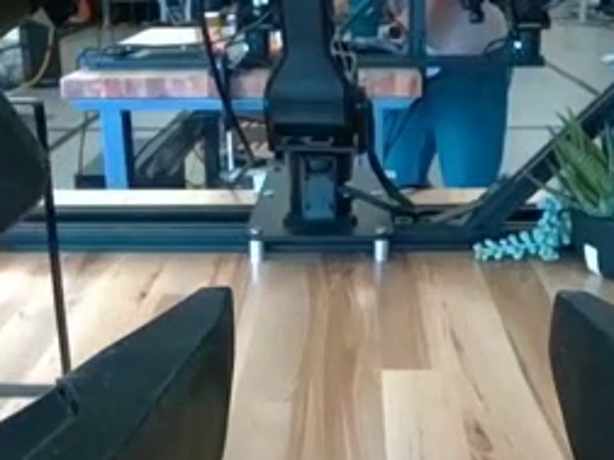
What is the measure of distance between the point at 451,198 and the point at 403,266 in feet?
0.473

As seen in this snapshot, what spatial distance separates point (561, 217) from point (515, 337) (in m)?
0.155

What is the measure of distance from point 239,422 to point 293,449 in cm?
4.2

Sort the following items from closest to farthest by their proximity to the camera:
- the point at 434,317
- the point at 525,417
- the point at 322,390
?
the point at 525,417
the point at 322,390
the point at 434,317

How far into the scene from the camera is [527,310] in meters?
0.584

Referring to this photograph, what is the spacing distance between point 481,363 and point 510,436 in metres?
0.081

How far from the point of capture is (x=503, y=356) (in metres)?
0.518

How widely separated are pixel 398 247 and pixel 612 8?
12.651 ft

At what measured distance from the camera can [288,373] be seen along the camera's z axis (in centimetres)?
50.7

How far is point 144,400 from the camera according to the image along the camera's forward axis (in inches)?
2.90

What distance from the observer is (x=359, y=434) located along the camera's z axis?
44.4 centimetres

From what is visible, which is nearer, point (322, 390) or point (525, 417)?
point (525, 417)

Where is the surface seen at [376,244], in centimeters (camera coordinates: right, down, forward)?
(6.1, 1.2, 68.4)

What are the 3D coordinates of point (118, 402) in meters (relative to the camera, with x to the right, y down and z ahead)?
(-0.017, 0.016, 0.073)

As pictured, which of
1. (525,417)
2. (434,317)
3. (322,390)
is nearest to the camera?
(525,417)

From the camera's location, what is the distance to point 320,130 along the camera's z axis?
0.669m

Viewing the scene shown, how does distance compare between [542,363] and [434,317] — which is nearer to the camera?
[542,363]

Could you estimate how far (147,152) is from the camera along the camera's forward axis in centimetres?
194.7

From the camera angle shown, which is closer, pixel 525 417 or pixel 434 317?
pixel 525 417

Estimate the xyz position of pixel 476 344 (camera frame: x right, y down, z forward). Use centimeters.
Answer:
(11.6, 7.7, 53.7)

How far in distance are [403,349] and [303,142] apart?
0.734 ft

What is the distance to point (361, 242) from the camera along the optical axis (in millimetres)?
688

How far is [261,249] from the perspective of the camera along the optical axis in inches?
27.22
